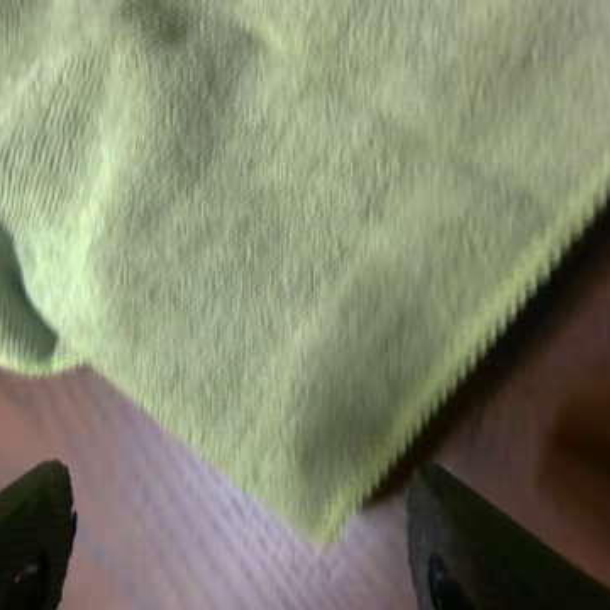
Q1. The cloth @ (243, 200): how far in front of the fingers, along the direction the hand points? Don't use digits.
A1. Six centimetres

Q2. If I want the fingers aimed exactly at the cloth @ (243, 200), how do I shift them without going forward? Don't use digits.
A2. Zero centimetres right, then four centimetres up

